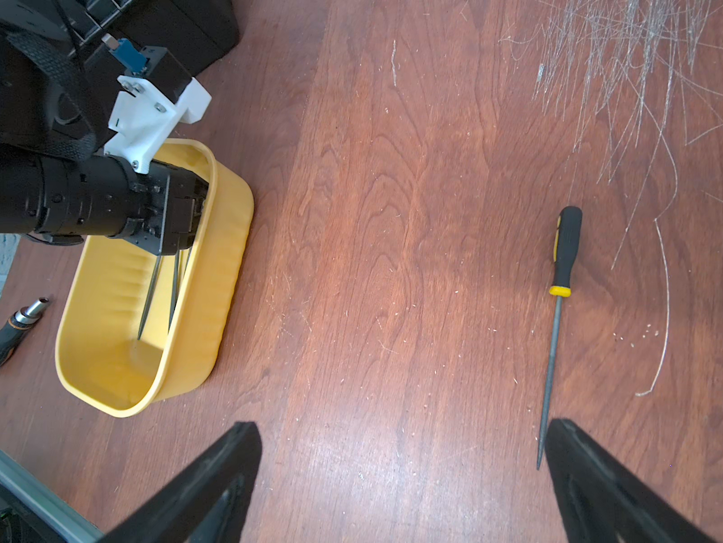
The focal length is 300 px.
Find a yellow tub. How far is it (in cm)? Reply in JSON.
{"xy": [122, 372], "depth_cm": 32.9}
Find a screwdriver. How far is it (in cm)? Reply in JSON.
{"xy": [568, 234], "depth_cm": 21.5}
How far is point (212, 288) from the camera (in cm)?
29.2
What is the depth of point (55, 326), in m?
0.421
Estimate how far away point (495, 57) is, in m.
0.277
